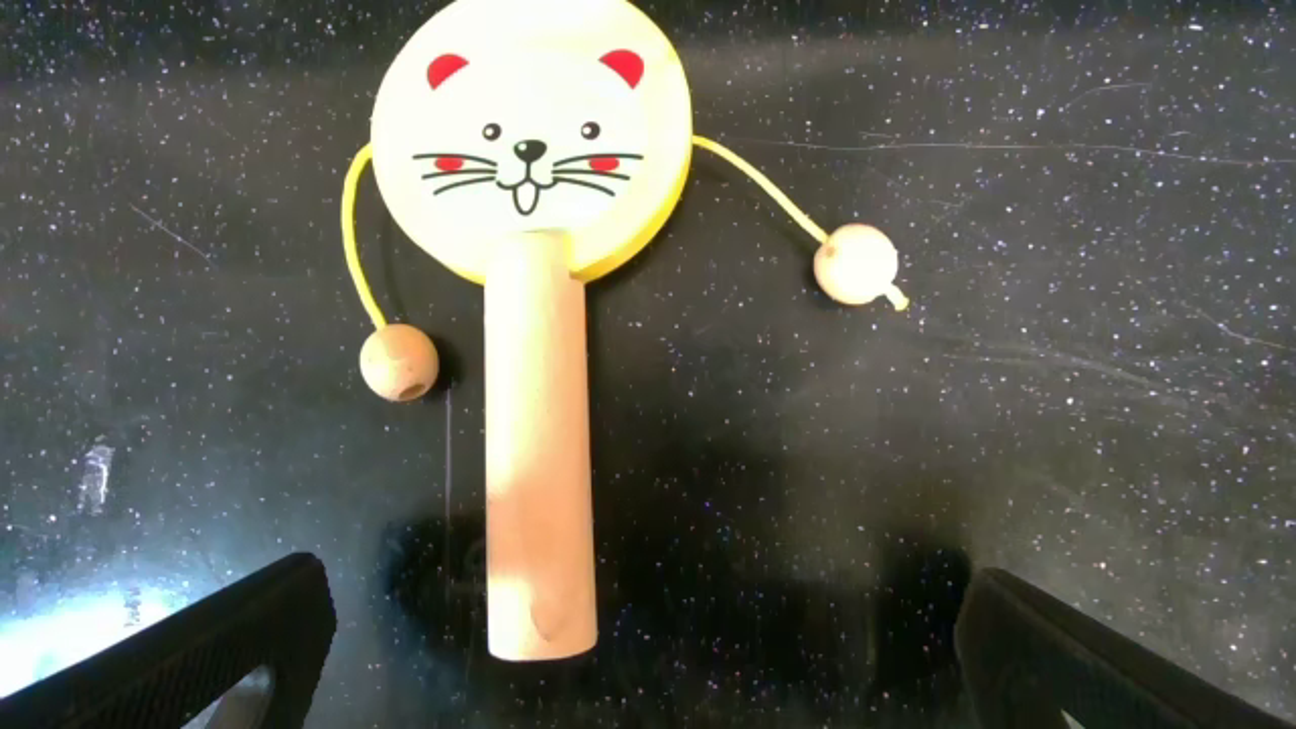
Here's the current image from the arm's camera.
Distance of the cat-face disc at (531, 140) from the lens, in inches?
I'd say 3.4 in.
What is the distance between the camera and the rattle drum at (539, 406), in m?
About 0.087 m from the camera.
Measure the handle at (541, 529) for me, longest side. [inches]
Estimated 2.1 in.
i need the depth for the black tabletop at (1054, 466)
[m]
Maybe 0.099 m.
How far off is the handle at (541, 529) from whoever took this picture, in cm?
Looks like 8.6 cm.
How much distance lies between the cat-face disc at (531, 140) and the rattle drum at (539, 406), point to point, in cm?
Best guess: 3.5 cm.
